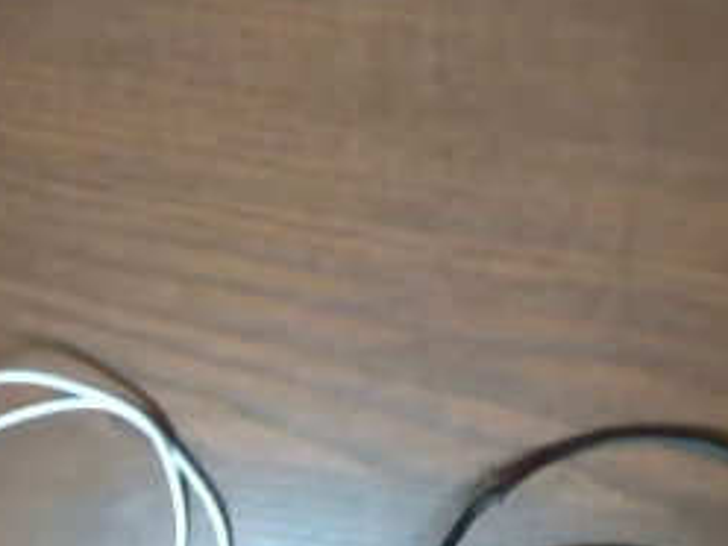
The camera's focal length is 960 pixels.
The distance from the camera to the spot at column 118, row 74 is 362 millimeters.
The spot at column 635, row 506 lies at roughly 329 millimeters from the camera.
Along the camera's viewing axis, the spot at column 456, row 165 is 341 millimeters out.
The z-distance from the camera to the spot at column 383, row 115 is 346 millimeters.
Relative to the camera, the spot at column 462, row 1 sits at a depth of 342 millimeters.
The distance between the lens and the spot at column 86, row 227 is 362 millimeters.
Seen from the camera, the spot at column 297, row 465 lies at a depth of 349 millimeters.
